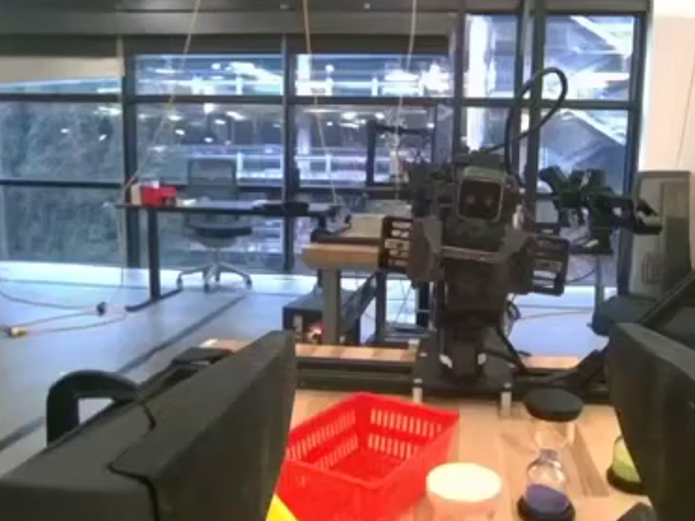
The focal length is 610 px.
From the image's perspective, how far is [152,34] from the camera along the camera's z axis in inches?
190.83

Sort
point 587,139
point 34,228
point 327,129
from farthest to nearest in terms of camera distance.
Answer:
point 34,228 → point 327,129 → point 587,139

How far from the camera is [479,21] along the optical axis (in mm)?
4380

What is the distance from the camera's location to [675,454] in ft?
0.27

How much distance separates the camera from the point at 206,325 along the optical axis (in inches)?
164.87

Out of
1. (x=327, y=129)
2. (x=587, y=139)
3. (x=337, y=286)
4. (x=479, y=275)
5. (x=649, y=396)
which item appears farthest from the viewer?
(x=327, y=129)

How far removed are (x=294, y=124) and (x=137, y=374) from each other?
2.31m

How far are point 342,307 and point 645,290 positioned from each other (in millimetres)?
1375

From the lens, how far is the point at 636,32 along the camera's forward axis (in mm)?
4128

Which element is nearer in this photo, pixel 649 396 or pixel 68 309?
pixel 649 396

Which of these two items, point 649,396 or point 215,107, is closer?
point 649,396

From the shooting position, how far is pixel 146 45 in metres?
4.88

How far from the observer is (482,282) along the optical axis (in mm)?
584

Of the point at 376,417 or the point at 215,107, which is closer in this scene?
the point at 376,417

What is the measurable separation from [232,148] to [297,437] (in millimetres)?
4545

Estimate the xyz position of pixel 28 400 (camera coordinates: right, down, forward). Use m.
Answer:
(-1.493, 0.661, 2.993)

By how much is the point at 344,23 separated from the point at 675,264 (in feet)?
10.01

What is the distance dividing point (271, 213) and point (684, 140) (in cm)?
305.6

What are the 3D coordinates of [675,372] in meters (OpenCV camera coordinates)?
(0.046, 0.016, 0.082)

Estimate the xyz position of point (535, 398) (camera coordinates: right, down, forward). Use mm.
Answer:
(149, 110, 469)

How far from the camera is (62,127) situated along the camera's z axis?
5.11m

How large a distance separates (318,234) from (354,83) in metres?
2.59

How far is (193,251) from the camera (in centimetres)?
523.7
